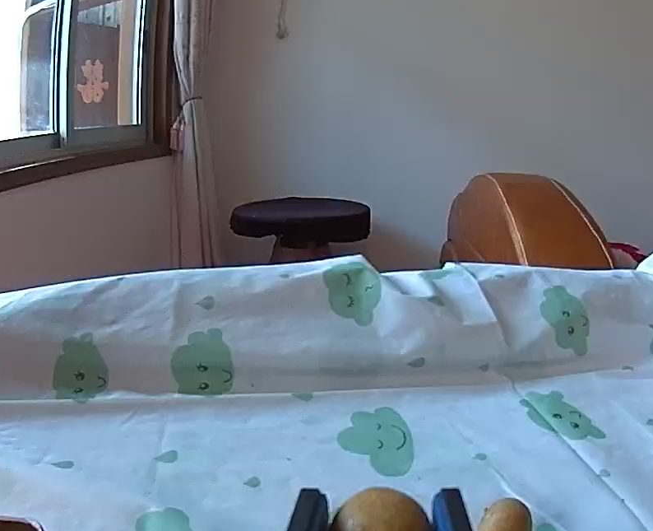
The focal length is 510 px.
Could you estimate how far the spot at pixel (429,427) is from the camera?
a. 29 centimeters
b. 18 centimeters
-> a.
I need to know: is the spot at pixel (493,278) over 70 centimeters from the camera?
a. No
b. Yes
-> a.
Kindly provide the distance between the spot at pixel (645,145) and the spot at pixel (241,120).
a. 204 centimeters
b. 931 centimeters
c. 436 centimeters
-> a.
